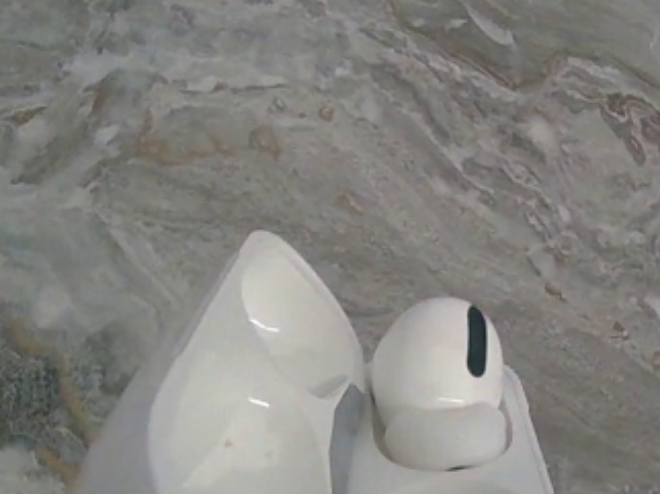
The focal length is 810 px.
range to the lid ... 0.067 metres
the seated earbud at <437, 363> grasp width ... 0.013 metres
